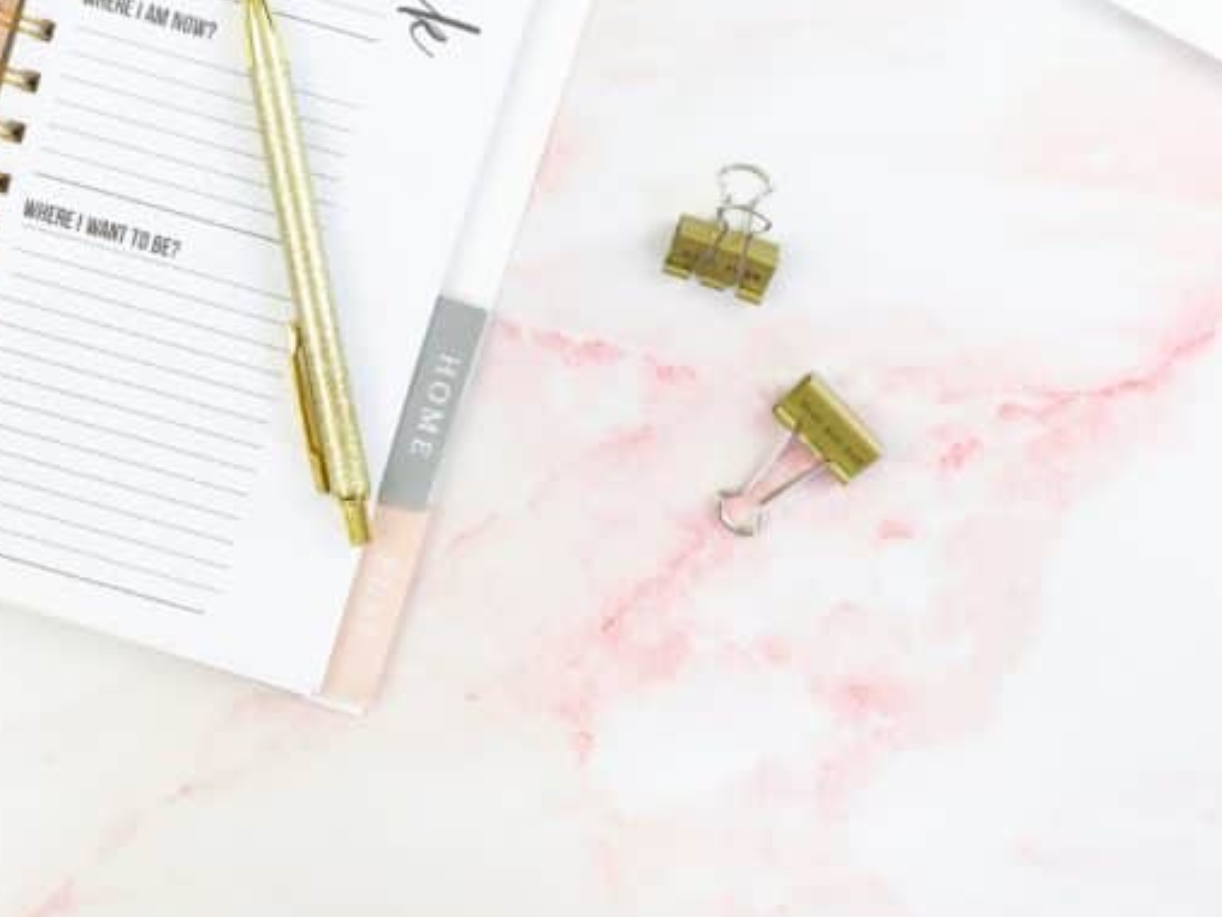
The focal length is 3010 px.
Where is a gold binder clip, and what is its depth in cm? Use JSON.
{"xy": [802, 451], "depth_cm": 74.7}
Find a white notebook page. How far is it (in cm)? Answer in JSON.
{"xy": [176, 210], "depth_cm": 74.2}
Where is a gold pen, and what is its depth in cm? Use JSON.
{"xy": [306, 275], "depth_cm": 72.7}
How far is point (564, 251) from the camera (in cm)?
74.8
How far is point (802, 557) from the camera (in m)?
0.75
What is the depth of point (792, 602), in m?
0.75
